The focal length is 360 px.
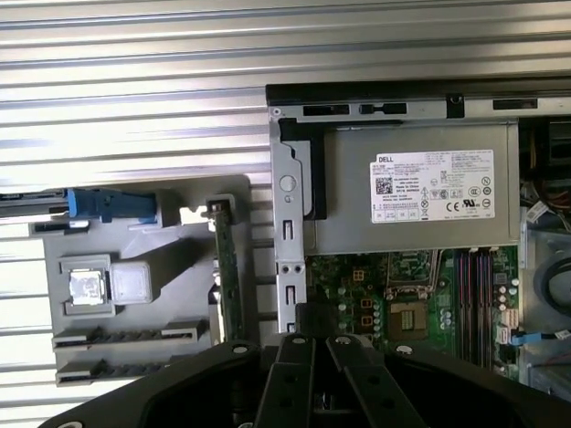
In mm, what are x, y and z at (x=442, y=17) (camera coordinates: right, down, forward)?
(162, -203, 369)

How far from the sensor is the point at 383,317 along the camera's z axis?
0.37 m

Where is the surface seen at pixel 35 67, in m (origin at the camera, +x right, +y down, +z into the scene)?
(-0.259, -0.152, 0.372)

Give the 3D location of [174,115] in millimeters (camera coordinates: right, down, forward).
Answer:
(-115, -102, 373)

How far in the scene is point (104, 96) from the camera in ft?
1.22

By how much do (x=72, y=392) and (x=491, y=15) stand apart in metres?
0.60

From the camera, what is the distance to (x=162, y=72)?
372 millimetres

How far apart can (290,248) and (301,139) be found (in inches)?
2.49

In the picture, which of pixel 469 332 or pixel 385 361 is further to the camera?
pixel 469 332

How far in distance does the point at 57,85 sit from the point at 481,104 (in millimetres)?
394

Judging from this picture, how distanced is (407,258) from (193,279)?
0.723ft

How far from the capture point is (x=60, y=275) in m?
0.37

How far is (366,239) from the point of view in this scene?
0.22m

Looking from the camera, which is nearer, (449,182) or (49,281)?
(449,182)

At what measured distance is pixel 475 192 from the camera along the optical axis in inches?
8.78

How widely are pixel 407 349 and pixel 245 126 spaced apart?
30.4 centimetres

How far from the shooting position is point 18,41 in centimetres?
37.1

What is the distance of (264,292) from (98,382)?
0.20 m

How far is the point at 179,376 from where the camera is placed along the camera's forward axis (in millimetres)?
95

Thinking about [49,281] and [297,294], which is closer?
[297,294]

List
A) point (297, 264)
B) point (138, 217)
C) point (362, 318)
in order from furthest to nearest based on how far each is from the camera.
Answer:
point (362, 318)
point (138, 217)
point (297, 264)

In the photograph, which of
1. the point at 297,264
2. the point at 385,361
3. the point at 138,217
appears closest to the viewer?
the point at 385,361

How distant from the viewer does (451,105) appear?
21.1cm
